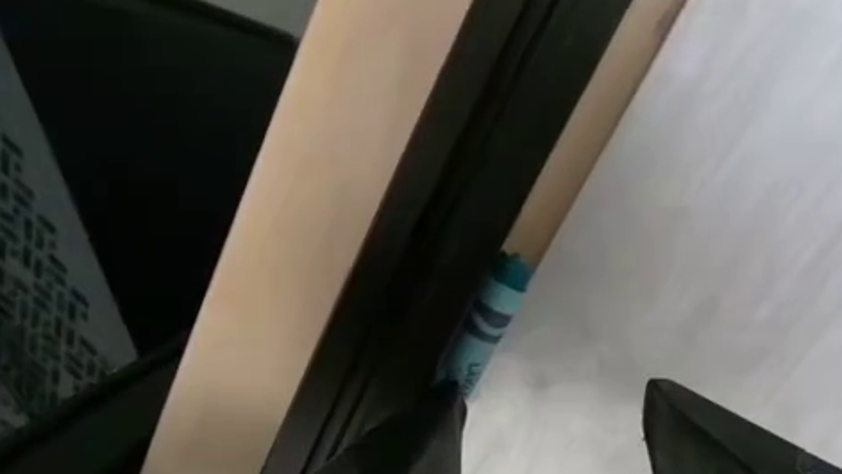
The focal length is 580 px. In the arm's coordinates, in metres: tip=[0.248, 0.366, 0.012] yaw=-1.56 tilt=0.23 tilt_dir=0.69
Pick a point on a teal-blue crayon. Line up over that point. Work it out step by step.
Teal-blue crayon: at (485, 321)
Spot straight below the gripper: (554, 396)
Offset right in the image: about -0.012 m
Offset up in the image: about 0.018 m
Image right, in the arm's axes = (cos(yaw), sin(yaw)) = (cos(-1.56), sin(-1.56)) = (0.011, -1.000)
Image up, in the arm's axes = (-sin(yaw), cos(yaw)) = (1.000, 0.011)
Move = offset right * image right + offset up * image up = -0.012 * (0.011, -1.000) + 0.018 * (1.000, 0.011) = (0.018, 0.012) m
Goal = tip + move = (0.248, 0.366) + (0.018, 0.012) = (0.266, 0.378) m
Distance to move = sqrt(0.018^2 + 0.012^2) = 0.022 m
Already lined up (within 0.02 m)? 0.022 >= 0.02, so no
